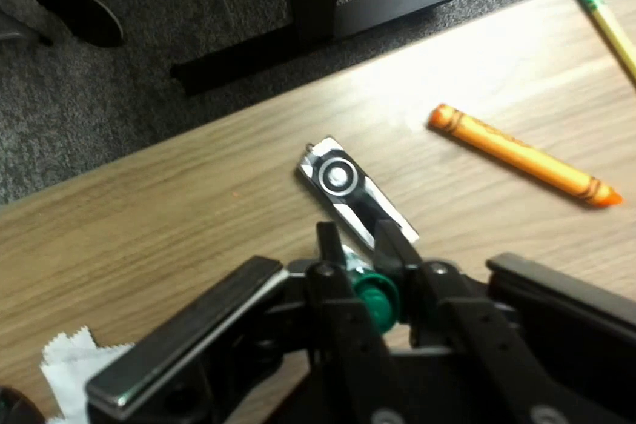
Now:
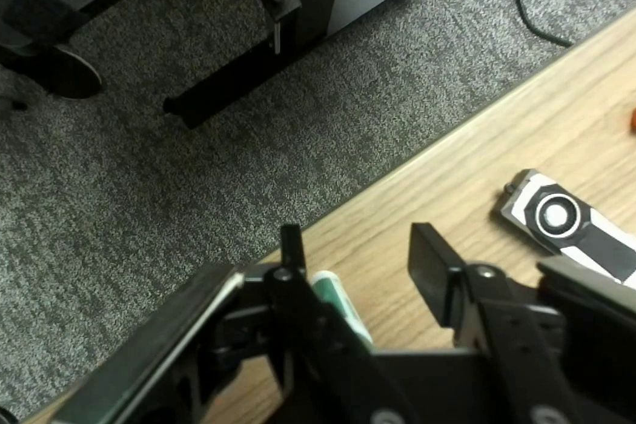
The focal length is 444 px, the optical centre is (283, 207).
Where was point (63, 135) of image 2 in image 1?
[77, 77]
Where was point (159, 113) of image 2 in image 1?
[167, 77]
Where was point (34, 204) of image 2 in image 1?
[37, 132]
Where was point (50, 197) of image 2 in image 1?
[53, 129]
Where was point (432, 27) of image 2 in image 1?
hidden
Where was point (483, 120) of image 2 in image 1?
[310, 90]
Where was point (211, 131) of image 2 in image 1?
[209, 104]
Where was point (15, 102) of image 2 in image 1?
[43, 36]
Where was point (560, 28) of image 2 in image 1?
hidden
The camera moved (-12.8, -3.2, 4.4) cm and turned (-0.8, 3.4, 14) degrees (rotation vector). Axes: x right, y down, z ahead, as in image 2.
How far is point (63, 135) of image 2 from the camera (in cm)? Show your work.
Match in image 1: (77, 77)
Lens distortion: small
With the camera's turn undone = (77, 77) rotated by (0.8, -3.4, -14) degrees = (16, 125)
Parallax in x = 16 − 63 = -47 px
Pixels from centre = 16 − 283 = -267 px
Depth = (focal length × move right − pixels from centre × move ahead) ÷ parallax = (444 × (-12.8) − (-267) × 4.4) ÷ (-47) = (-5683.2 − (-1174.8)) ÷ (-47) = -4508.4 ÷ (-47) = 95.9 cm
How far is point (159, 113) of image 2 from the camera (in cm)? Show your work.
Match in image 1: (167, 77)
Lens distortion: small
With the camera's turn undone = (167, 77) rotated by (0.8, -3.4, -14) degrees = (108, 104)
Parallax in x = 108 − 159 = -51 px
Pixels from centre = 108 − 283 = -175 px
Depth = (focal length × move right − pixels from centre × move ahead) ÷ parallax = (444 × (-12.8) − (-175) × 4.4) ÷ (-51) = (-5683.2 − (-770)) ÷ (-51) = -4913.2 ÷ (-51) = 96.3 cm
